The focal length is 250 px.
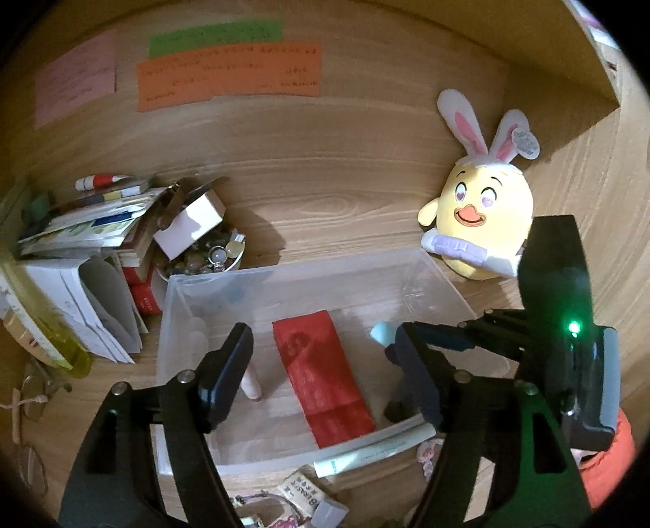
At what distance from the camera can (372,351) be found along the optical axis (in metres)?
0.245

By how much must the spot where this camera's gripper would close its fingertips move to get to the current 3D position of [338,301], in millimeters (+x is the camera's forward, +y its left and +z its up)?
(143, -15, -8)

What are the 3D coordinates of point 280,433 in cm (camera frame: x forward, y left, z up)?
(17.3, 3.8, -14.5)

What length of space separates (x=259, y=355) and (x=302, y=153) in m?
0.236

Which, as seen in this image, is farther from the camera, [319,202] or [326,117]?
[319,202]

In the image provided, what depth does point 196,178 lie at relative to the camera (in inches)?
10.24

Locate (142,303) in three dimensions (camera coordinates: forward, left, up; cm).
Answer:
(21.8, 20.0, -4.5)

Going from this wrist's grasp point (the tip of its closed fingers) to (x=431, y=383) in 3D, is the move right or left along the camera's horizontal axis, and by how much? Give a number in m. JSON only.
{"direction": "right", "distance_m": 0.037}

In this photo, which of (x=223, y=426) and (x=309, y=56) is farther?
(x=309, y=56)

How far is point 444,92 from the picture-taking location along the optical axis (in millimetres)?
256

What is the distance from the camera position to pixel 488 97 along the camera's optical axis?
0.905 ft

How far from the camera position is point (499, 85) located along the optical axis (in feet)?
0.851

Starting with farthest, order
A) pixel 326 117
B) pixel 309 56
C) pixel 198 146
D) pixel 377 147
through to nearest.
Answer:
pixel 377 147, pixel 326 117, pixel 198 146, pixel 309 56

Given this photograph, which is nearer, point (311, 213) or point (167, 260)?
point (167, 260)

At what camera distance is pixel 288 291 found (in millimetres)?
240

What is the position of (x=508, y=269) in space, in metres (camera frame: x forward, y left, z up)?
(0.255, -0.234, -0.010)

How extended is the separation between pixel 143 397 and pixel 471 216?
35.9 centimetres

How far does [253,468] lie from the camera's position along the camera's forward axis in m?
0.097

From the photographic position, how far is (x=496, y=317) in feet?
0.527

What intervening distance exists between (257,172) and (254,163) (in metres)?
0.013

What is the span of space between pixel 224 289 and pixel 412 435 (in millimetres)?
212

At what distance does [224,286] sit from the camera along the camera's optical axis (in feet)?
0.699

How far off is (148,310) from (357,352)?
0.235 meters

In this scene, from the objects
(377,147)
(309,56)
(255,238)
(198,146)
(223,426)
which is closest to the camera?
(223,426)

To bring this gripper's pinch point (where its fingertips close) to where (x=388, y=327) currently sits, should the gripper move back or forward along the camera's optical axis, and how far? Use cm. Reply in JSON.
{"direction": "forward", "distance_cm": 7.4}

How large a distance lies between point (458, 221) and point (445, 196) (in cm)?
5.1

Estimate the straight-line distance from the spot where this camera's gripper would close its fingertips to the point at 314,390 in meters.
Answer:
0.097
